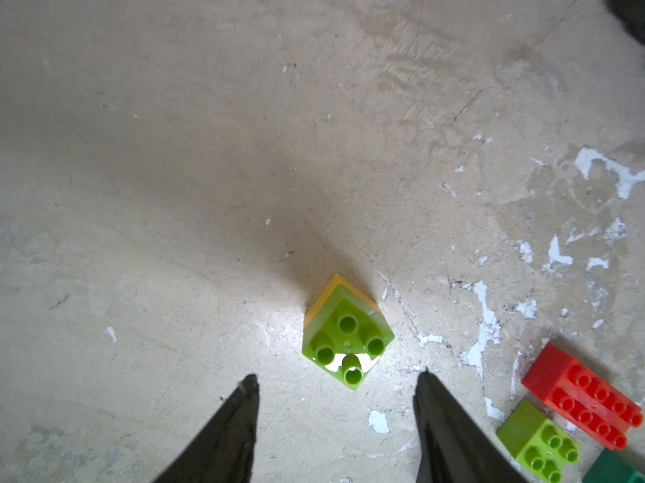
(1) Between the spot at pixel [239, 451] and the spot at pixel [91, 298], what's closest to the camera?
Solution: The spot at pixel [239, 451].
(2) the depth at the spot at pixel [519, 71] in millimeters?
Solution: 145 millimetres.
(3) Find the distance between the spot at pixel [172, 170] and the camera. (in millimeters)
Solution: 149 millimetres.
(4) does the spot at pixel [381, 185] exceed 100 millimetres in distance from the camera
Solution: Yes.
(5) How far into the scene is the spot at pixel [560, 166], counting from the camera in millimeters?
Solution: 153 millimetres.
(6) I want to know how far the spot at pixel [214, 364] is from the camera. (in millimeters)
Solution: 164 millimetres.
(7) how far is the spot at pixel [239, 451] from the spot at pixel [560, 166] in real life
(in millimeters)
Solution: 209 millimetres.
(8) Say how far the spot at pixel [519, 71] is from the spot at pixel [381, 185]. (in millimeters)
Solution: 100 millimetres.
